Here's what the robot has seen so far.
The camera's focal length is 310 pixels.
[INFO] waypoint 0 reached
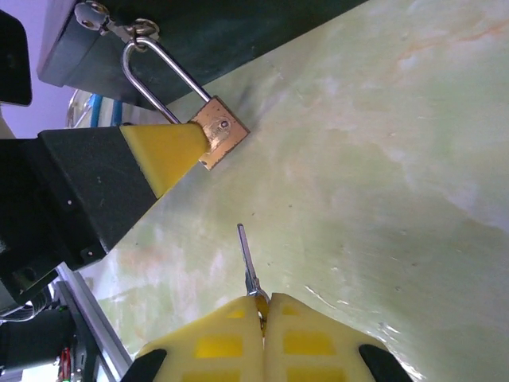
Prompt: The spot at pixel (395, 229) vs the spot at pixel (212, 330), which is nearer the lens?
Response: The spot at pixel (212, 330).

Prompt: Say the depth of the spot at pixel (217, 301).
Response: Around 17.3 centimetres.

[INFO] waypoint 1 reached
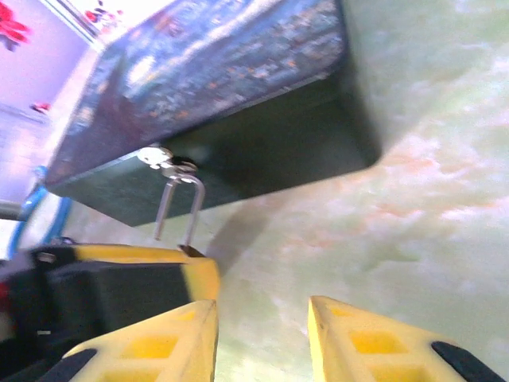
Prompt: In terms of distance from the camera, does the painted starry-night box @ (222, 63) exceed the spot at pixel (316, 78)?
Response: Yes.

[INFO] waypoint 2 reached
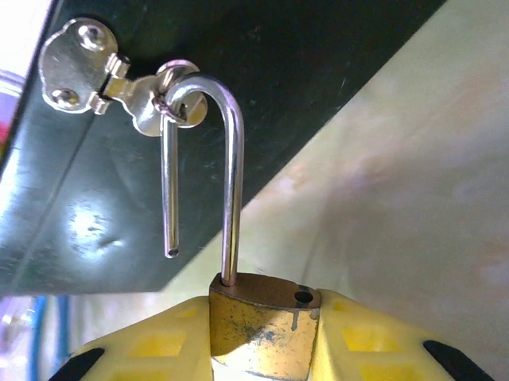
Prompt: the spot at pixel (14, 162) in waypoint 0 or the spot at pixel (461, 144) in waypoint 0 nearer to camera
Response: The spot at pixel (461, 144) in waypoint 0.

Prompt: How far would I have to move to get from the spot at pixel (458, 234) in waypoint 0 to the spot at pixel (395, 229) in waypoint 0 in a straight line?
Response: Around 1.9 centimetres.

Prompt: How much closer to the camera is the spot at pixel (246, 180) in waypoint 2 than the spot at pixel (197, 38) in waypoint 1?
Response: 9.2 centimetres.

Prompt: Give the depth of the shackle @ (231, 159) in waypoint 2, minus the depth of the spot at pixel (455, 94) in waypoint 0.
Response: -2.3 centimetres.

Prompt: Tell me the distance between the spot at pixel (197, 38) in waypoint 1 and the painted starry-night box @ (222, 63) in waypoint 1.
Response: Around 5.2 centimetres.

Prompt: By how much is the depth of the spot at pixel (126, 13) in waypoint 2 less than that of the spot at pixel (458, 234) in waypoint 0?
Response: 2.3 centimetres.

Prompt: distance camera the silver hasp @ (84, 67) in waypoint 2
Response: Around 7.2 centimetres.

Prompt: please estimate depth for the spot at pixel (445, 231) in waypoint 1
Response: Around 16.0 centimetres.

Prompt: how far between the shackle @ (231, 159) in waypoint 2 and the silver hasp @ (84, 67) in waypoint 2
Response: Around 4.1 centimetres.

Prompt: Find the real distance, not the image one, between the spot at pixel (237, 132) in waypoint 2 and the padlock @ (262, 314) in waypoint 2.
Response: Around 4.4 centimetres.

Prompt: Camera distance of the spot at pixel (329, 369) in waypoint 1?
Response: Around 6.9 centimetres.

